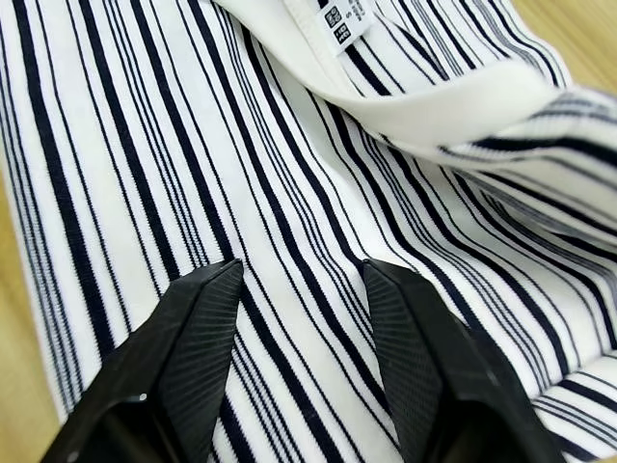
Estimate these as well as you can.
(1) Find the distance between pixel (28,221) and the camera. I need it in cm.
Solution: 9.2cm
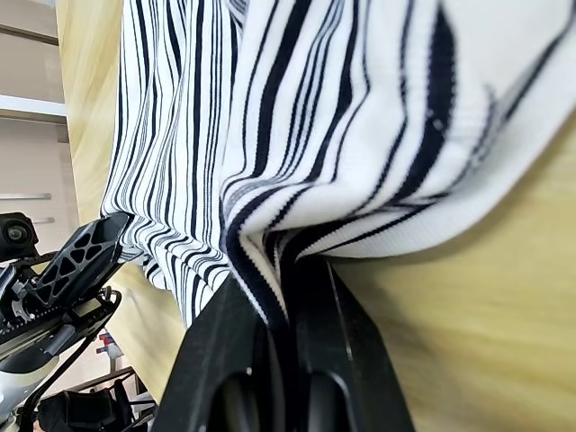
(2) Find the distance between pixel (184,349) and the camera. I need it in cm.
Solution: 5.9cm
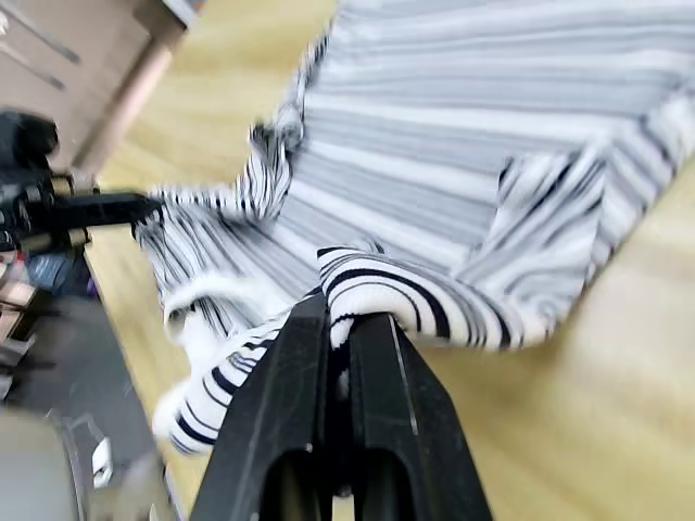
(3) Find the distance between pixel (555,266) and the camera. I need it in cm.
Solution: 12.8cm
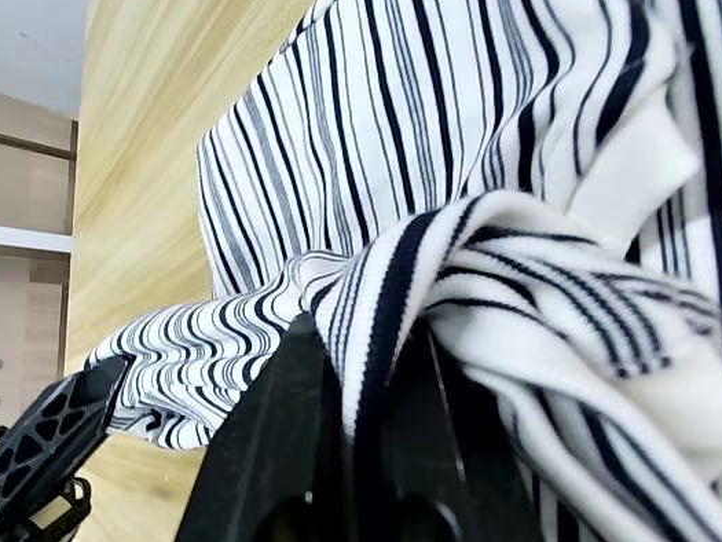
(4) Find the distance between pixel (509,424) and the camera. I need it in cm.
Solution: 6.6cm
